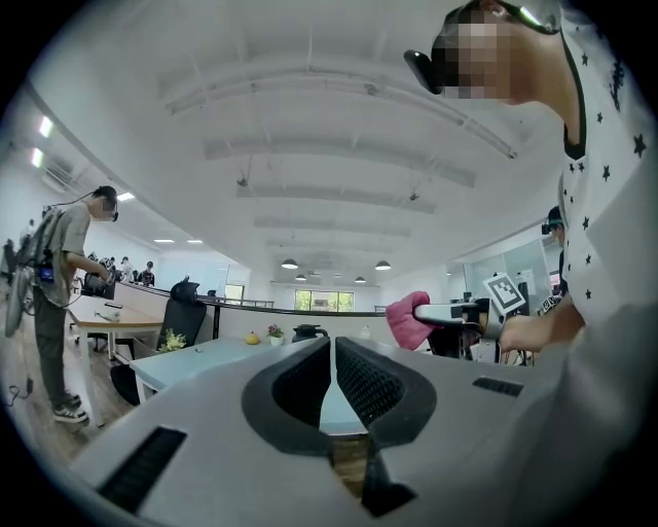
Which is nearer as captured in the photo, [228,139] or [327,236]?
[228,139]

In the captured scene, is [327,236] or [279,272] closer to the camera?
[327,236]

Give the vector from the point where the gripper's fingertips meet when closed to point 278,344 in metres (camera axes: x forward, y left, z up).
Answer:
(0.881, 0.382, -0.540)

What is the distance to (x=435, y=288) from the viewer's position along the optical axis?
426.6 cm

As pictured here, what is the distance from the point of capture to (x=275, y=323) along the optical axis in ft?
3.62

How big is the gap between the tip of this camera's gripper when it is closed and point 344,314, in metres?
1.15

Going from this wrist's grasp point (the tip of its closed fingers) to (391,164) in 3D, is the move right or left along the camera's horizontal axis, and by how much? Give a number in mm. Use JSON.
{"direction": "right", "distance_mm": 1097}

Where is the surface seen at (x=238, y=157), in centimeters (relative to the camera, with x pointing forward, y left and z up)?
(239.6, 178.3, 197.2)

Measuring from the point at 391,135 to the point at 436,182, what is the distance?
1.73 m

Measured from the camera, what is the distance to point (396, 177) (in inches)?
123.06

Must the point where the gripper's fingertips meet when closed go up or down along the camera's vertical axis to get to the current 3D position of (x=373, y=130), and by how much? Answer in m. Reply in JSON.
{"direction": "up", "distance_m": 2.191}

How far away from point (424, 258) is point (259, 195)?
5278mm

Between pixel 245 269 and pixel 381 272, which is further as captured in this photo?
pixel 381 272

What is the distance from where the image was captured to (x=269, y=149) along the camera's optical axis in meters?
2.31

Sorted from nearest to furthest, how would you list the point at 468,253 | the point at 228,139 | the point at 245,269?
the point at 228,139
the point at 468,253
the point at 245,269

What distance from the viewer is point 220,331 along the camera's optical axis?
1038mm

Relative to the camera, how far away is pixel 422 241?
4.80 m

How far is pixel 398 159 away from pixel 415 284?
13.812 ft

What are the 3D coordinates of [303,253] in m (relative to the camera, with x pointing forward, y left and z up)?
(6.956, 1.231, 0.315)

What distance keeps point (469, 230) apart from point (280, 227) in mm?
5526

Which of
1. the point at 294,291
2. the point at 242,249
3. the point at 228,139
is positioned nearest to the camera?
the point at 228,139

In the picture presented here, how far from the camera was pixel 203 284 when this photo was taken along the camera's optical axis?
456.9 cm

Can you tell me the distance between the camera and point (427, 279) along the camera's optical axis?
4.66 meters

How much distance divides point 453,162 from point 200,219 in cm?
527.1

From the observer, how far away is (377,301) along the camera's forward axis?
6.54 metres

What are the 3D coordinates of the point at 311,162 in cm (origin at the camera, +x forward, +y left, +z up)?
(283.3, 40.5, 200.5)

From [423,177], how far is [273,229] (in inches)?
184.44
